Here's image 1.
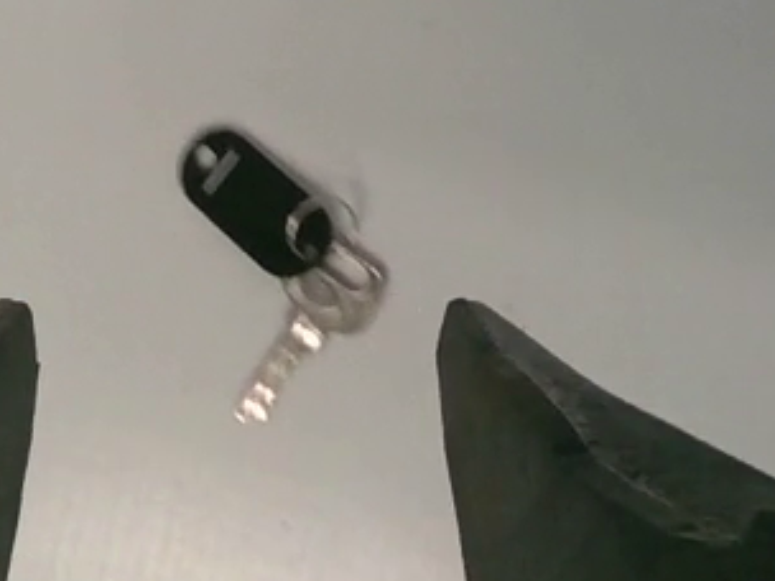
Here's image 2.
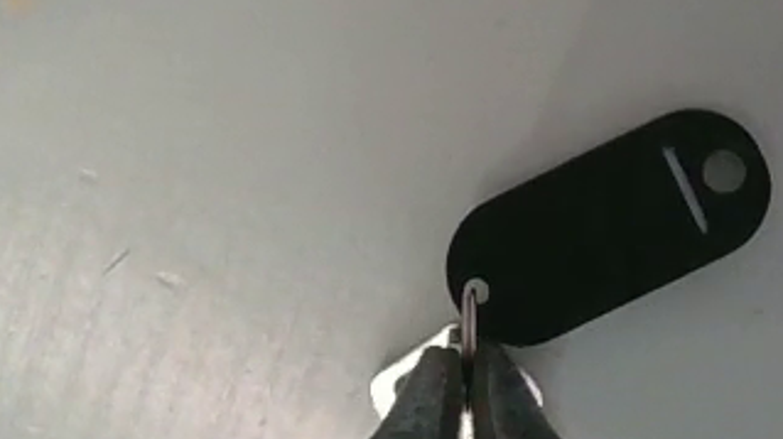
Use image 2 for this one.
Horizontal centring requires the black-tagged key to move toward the left.
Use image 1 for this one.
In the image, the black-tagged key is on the left.
